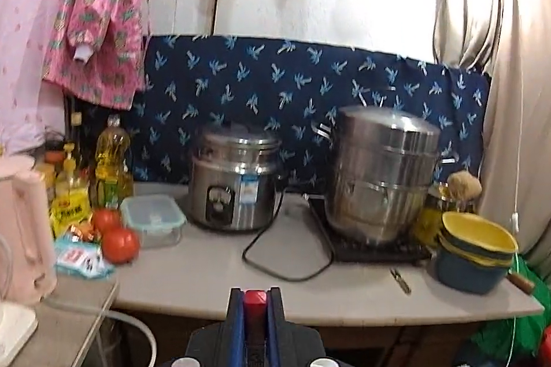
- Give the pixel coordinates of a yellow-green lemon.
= No yellow-green lemon in view
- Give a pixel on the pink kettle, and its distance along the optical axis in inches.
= (x=15, y=228), 18.8 inches
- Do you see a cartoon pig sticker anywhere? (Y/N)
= N
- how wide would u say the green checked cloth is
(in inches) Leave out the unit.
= Green checked cloth not visible
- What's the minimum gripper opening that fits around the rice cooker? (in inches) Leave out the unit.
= 8.9
